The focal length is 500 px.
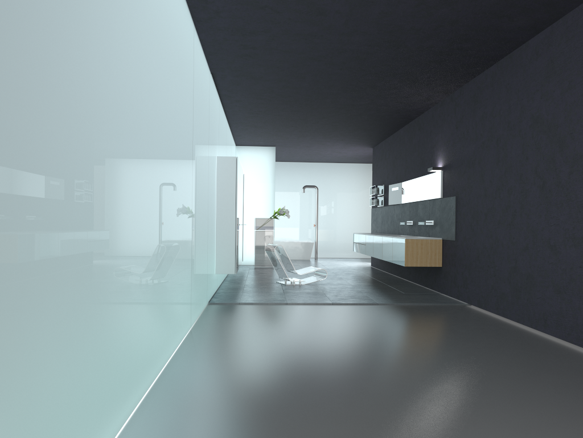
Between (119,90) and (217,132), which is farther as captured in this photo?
(217,132)

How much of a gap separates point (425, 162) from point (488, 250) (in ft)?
11.8

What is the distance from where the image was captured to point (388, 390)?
4077 mm

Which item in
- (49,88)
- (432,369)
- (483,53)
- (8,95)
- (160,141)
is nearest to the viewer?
(8,95)

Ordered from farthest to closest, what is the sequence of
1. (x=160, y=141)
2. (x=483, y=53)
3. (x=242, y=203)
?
1. (x=242, y=203)
2. (x=483, y=53)
3. (x=160, y=141)

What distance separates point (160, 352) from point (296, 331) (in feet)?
7.25

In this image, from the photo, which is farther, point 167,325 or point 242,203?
point 242,203

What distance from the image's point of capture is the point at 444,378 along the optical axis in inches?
173

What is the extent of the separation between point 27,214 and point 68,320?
24.8 inches

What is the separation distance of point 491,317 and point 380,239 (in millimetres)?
4608

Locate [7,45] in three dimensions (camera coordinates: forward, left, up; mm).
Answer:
(1736, 976, 634)

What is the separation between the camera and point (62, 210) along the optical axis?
2233mm

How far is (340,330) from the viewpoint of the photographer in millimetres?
6373

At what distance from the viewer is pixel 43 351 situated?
2.05m

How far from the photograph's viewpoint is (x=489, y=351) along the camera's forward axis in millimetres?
5391

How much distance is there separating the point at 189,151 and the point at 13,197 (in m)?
4.31

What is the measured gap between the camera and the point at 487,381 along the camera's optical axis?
435 centimetres

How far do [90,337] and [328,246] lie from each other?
17575 mm

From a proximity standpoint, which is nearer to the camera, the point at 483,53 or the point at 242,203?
the point at 483,53

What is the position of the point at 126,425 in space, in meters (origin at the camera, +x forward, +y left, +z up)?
(3.30, 1.08, -1.28)

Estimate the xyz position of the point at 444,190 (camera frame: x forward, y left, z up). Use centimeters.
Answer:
(975, -295, 77)

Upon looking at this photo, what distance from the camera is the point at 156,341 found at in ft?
14.0

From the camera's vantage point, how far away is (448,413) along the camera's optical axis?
11.8 feet
